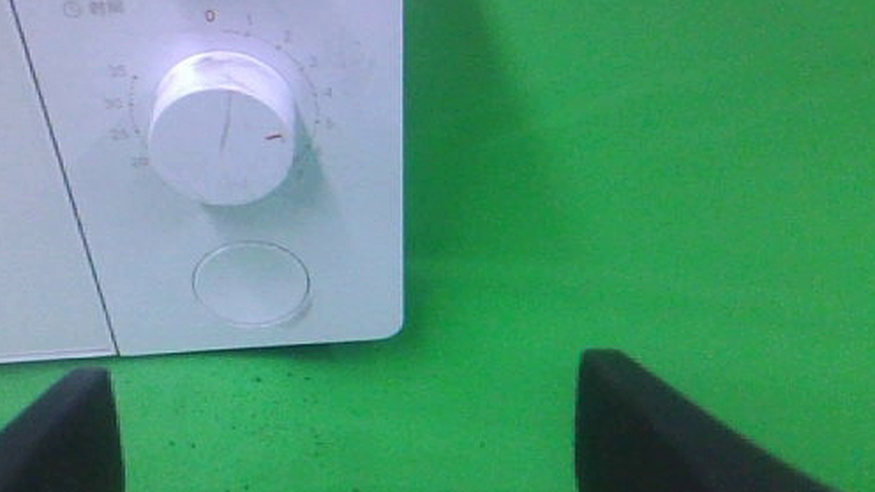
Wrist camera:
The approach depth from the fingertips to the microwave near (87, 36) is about 11.7cm.
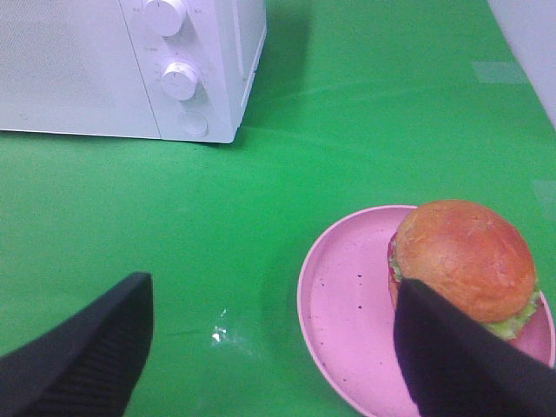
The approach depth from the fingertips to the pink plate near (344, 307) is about 22.2cm.
